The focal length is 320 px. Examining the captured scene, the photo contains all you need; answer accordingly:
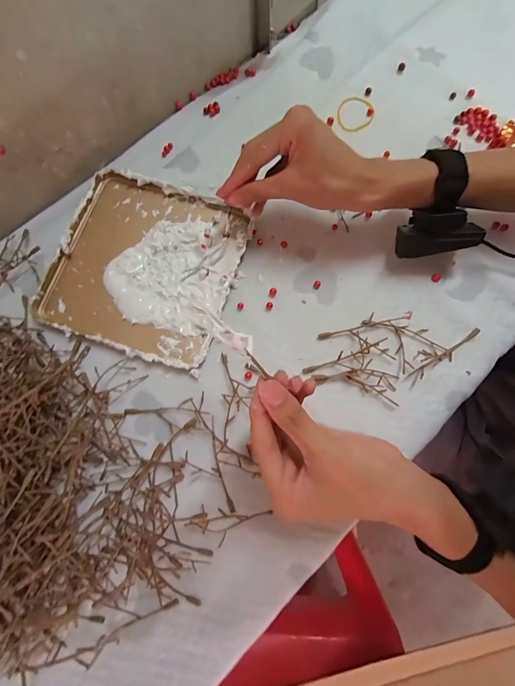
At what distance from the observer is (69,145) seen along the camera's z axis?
357 millimetres

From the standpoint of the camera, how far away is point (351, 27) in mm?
433

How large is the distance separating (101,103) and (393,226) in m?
0.339

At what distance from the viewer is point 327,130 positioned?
10.56 inches

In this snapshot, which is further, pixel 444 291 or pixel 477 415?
pixel 477 415

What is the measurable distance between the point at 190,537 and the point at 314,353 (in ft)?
0.657

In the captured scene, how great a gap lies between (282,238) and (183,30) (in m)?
0.262

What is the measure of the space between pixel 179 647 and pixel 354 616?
46.5 centimetres

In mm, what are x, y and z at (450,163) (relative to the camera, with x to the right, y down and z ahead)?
(166, -155, 279)

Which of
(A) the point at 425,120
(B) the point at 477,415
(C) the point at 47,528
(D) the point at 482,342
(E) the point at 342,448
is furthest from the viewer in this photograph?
(B) the point at 477,415

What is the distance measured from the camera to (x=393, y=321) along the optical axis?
0.320 meters

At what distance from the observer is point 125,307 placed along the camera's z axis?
337 millimetres

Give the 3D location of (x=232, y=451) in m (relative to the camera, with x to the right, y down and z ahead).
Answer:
(-0.022, 0.098, 0.293)

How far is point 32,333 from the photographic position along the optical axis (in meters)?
0.329

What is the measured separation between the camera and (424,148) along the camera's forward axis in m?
0.396

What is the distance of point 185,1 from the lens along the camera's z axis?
1.136 ft

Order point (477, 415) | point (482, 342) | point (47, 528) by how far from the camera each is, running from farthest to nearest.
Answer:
1. point (477, 415)
2. point (482, 342)
3. point (47, 528)

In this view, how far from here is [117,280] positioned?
13.51 inches

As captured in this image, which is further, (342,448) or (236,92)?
(236,92)

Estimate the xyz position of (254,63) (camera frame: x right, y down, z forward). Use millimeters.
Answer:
(-4, -379, 439)

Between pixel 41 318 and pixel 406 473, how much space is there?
360 millimetres

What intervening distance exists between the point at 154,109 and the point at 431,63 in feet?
1.174

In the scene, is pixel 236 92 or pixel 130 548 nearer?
pixel 130 548
